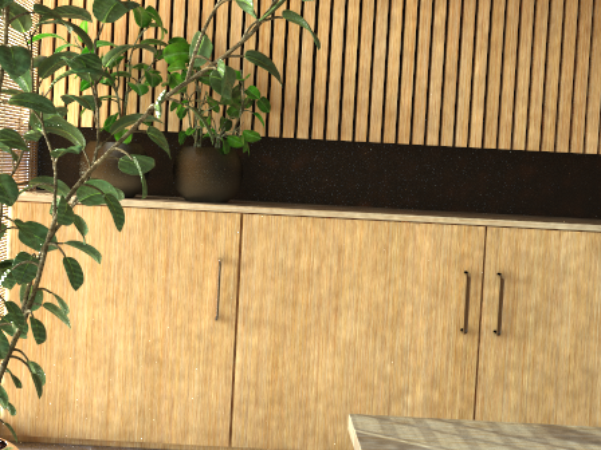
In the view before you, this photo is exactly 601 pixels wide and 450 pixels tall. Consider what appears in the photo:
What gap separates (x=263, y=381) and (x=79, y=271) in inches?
83.7

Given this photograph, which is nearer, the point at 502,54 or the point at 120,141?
the point at 120,141

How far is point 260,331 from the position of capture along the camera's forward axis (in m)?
6.04

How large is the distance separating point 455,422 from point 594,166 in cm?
436

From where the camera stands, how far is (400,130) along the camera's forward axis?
661cm

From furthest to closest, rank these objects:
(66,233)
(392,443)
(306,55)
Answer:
1. (306,55)
2. (66,233)
3. (392,443)

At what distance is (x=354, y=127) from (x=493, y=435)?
14.0ft

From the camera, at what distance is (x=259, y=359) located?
6048mm

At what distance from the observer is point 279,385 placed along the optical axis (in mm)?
6057

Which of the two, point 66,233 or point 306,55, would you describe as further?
point 306,55

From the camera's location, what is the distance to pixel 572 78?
6629 millimetres

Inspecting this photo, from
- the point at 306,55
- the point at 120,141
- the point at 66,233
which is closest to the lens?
the point at 120,141

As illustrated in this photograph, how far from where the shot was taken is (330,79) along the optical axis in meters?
6.58

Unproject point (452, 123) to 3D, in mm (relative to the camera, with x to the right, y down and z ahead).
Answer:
(840, -561, 6618)

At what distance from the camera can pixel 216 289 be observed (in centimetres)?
592

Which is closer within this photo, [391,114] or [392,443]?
[392,443]

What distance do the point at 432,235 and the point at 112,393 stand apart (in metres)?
1.82

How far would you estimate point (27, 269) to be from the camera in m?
4.23

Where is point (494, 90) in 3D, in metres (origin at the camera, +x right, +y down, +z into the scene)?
(1.07, -0.75, 6.62)

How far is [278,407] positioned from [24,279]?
2.19m

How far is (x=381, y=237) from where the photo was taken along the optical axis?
6.03 metres

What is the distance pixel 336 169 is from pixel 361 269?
0.95 m

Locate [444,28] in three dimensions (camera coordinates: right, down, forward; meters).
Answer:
(0.79, -1.08, 6.59)
